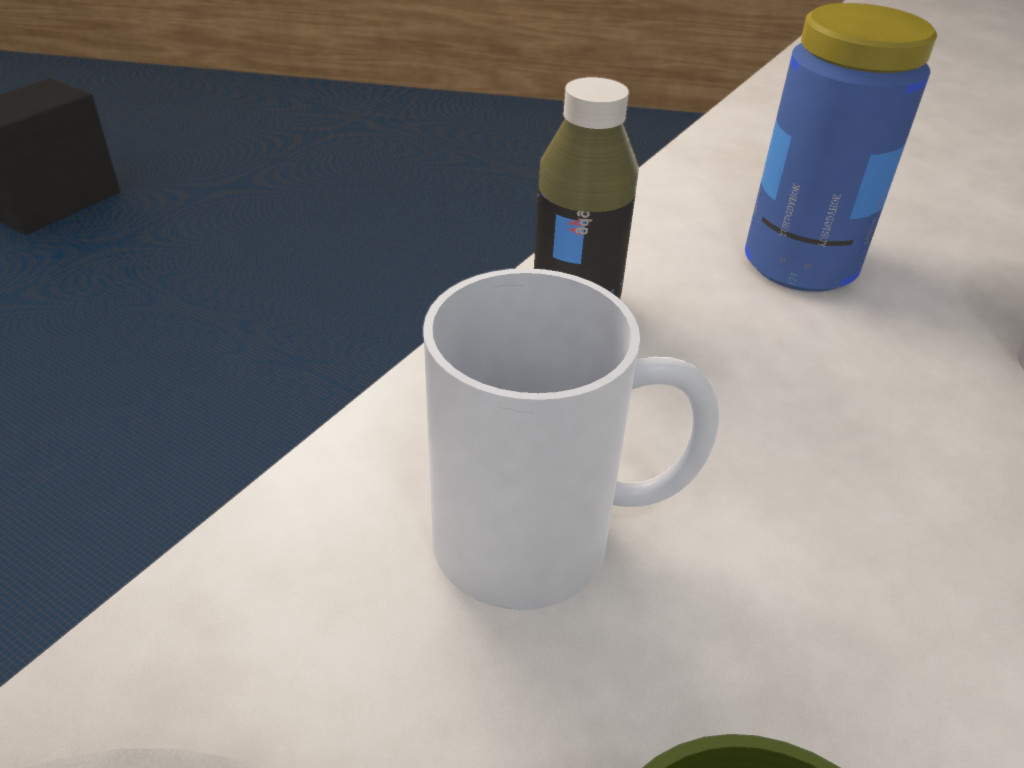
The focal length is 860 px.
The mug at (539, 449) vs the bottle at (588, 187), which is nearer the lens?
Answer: the mug
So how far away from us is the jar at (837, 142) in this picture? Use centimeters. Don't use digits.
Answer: forty-five centimetres
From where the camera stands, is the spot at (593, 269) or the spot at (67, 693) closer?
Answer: the spot at (67, 693)
